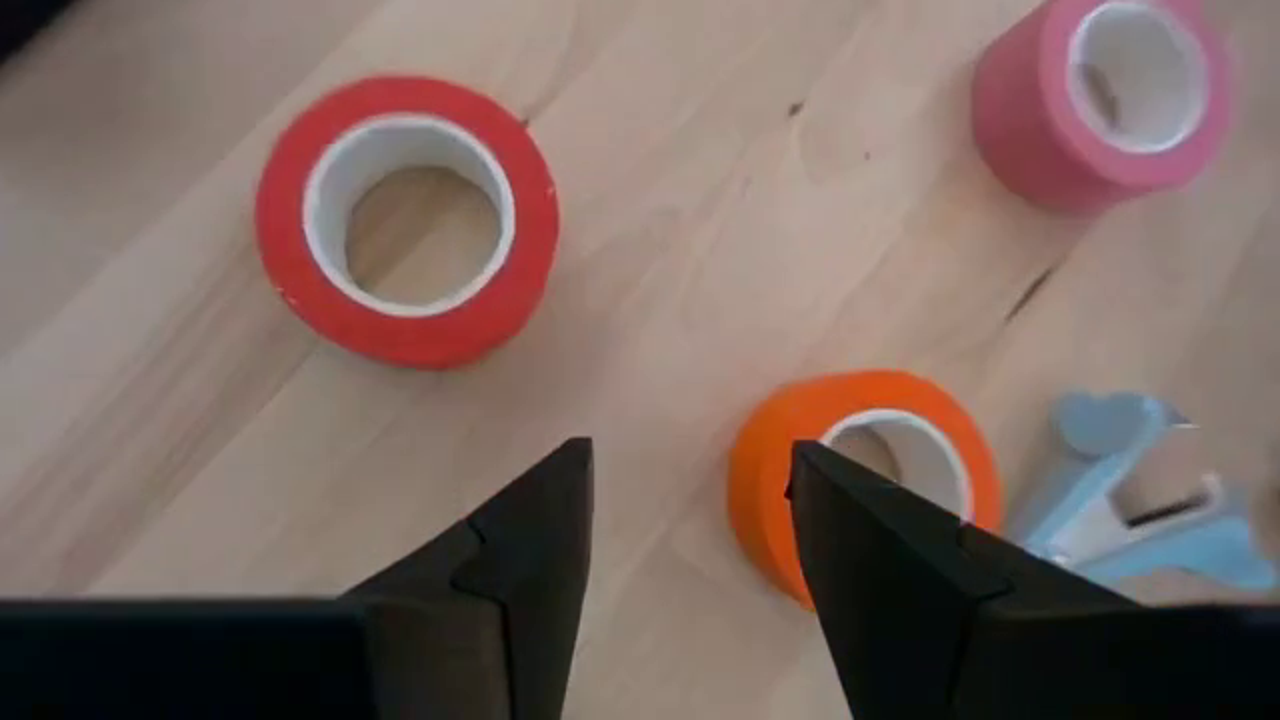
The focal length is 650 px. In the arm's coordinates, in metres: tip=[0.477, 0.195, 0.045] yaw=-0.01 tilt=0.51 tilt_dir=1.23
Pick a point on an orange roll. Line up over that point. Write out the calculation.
Orange roll: at (769, 465)
Spot straight below the gripper: (639, 456)
Gap right in the picture: about 0.029 m
Gap up in the picture: about -0.002 m
Picture right, in the arm's axes = (cos(yaw), sin(yaw)) = (cos(-0.01), sin(-0.01)) = (1.000, -0.010)
Picture up, in the arm's axes = (-sin(yaw), cos(yaw)) = (0.010, 1.000)
Move = gap right * picture right + gap up * picture up = 0.029 * (1.000, -0.010) + (-0.002) * (0.010, 1.000) = (0.029, -0.002) m
Target = tip + move = (0.477, 0.195) + (0.029, -0.002) = (0.506, 0.193) m
Distance to move = sqrt(0.029^2 + (-0.002)^2) = 0.029 m
Lined up before the move (within 0.02 m)? 0.029 >= 0.02, so no
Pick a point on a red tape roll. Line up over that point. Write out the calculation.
Red tape roll: at (407, 223)
Spot straight below the gripper: (639, 456)
Gap right in the picture: about -0.058 m
Gap up in the picture: about 0.055 m
Picture right, in the arm's axes = (cos(yaw), sin(yaw)) = (cos(-0.01), sin(-0.01)) = (1.000, -0.010)
Picture up, in the arm's axes = (-sin(yaw), cos(yaw)) = (0.010, 1.000)
Move = gap right * picture right + gap up * picture up = -0.058 * (1.000, -0.010) + 0.055 * (0.010, 1.000) = (-0.057, 0.056) m
Target = tip + move = (0.477, 0.195) + (-0.057, 0.056) = (0.420, 0.251) m
Distance to move = sqrt((-0.057)^2 + 0.056^2) = 0.080 m
Lined up before the move (within 0.02 m)? 0.080 >= 0.02, so no
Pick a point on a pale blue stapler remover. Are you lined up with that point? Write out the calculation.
Pale blue stapler remover: at (1083, 523)
Spot straight below the gripper: (639, 456)
Gap right in the picture: about 0.115 m
Gap up in the picture: about -0.017 m
Picture right, in the arm's axes = (cos(yaw), sin(yaw)) = (cos(-0.01), sin(-0.01)) = (1.000, -0.010)
Picture up, in the arm's axes = (-sin(yaw), cos(yaw)) = (0.010, 1.000)
Move = gap right * picture right + gap up * picture up = 0.115 * (1.000, -0.010) + (-0.017) * (0.010, 1.000) = (0.115, -0.018) m
Target = tip + move = (0.477, 0.195) + (0.115, -0.018) = (0.592, 0.177) m
Distance to move = sqrt(0.115^2 + (-0.018)^2) = 0.116 m
Lined up (within 0.02 m)? 0.116 >= 0.02, so no
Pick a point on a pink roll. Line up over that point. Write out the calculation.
Pink roll: at (1121, 85)
Spot straight below the gripper: (639, 456)
Gap right in the picture: about 0.143 m
Gap up in the picture: about 0.109 m
Picture right, in the arm's axes = (cos(yaw), sin(yaw)) = (cos(-0.01), sin(-0.01)) = (1.000, -0.010)
Picture up, in the arm's axes = (-sin(yaw), cos(yaw)) = (0.010, 1.000)
Move = gap right * picture right + gap up * picture up = 0.143 * (1.000, -0.010) + 0.109 * (0.010, 1.000) = (0.144, 0.108) m
Target = tip + move = (0.477, 0.195) + (0.144, 0.108) = (0.621, 0.303) m
Distance to move = sqrt(0.144^2 + 0.108^2) = 0.180 m
Lined up before the move (within 0.02 m)? 0.180 >= 0.02, so no
